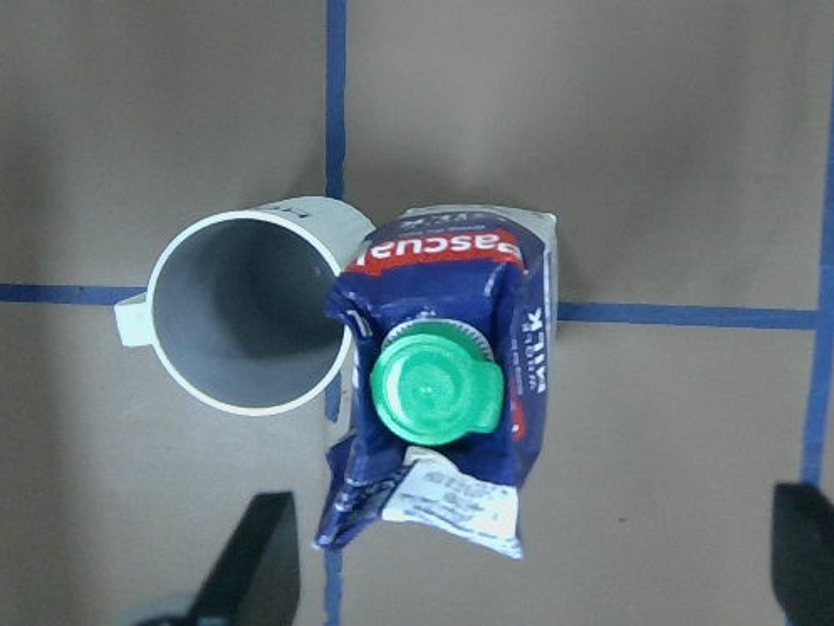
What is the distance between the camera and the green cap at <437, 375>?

The depth is 19.5 centimeters.

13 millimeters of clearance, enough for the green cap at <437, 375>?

no

